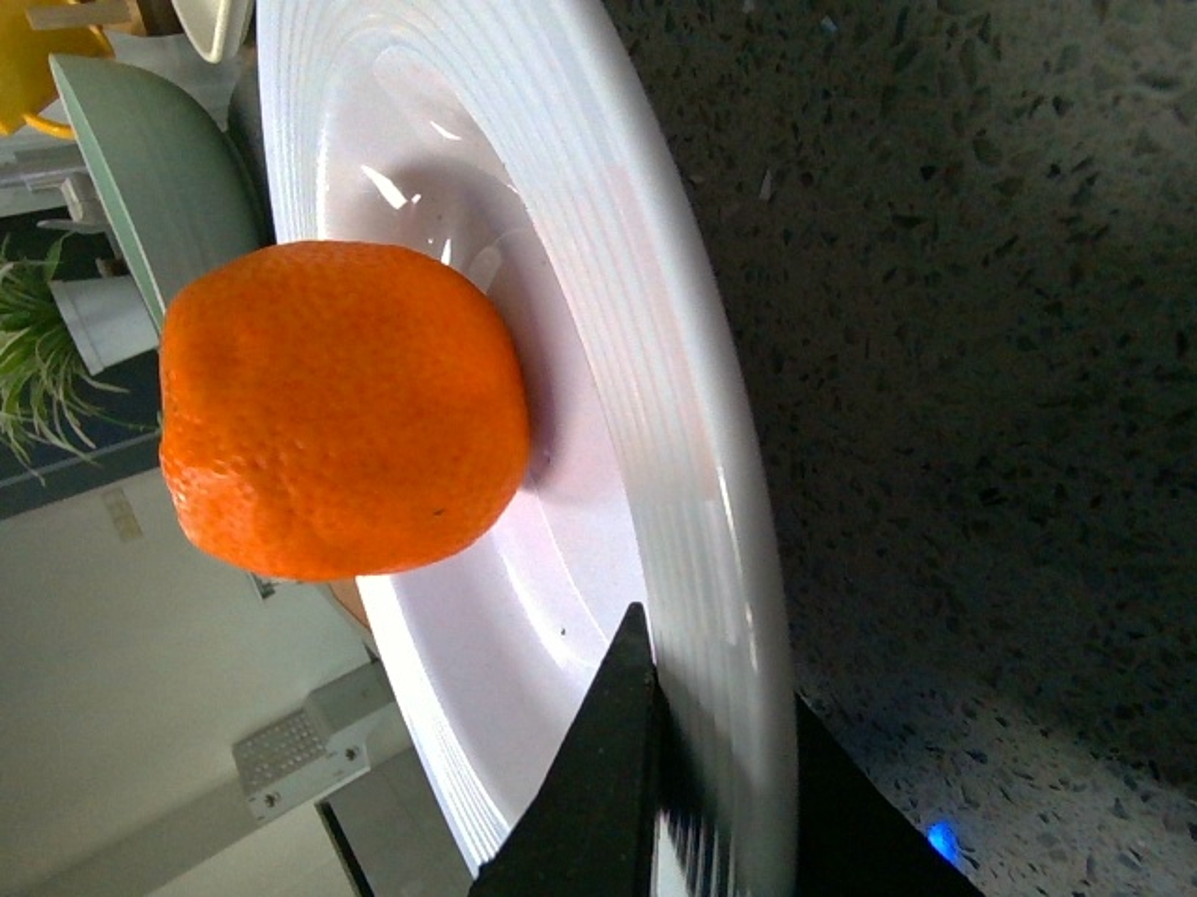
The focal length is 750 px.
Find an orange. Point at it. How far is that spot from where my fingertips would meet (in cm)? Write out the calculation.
Where the fingertips would meet: pixel (657, 624), depth ≈ 10.0 cm
Orange: pixel (339, 410), depth ≈ 12.4 cm
Forward = object depth - fingertip depth = 12.4 - 10.0 = 2.4 cm
Right of the fingertips ≈ -5.1 cm
Down from the fingertips ≈ -3.0 cm
Total distance = √(forward² + right² + down²) = √(2.4² + (-5.1)² + (-3.0)²) = 6.4 cm
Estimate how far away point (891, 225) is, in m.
0.09
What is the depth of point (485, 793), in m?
0.18
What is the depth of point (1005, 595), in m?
0.10
